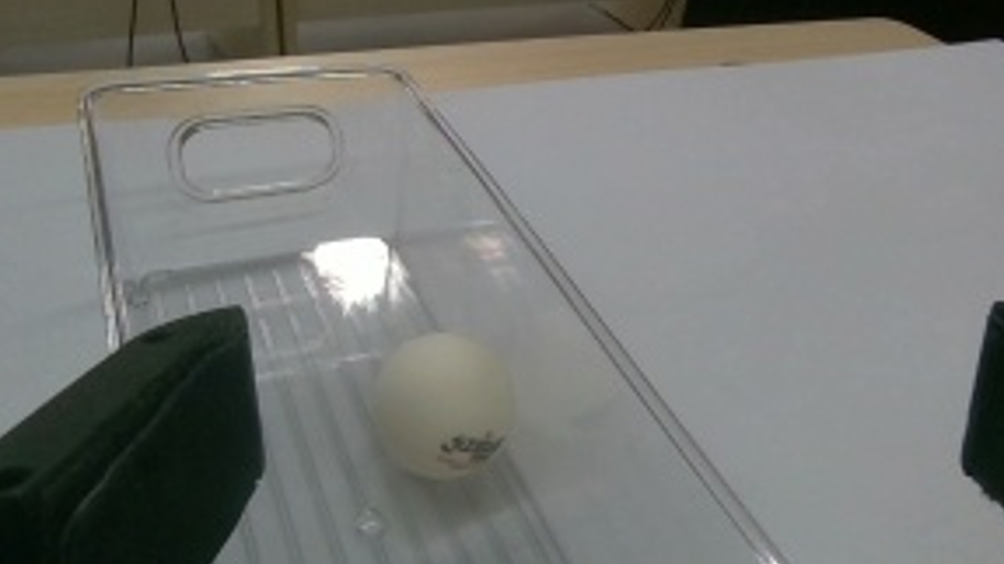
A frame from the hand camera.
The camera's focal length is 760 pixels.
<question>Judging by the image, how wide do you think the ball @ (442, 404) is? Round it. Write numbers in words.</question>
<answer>Four centimetres.</answer>
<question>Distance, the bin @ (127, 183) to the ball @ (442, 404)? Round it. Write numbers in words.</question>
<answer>Fourteen centimetres.</answer>
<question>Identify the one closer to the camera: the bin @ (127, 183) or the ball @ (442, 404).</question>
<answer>The ball.</answer>
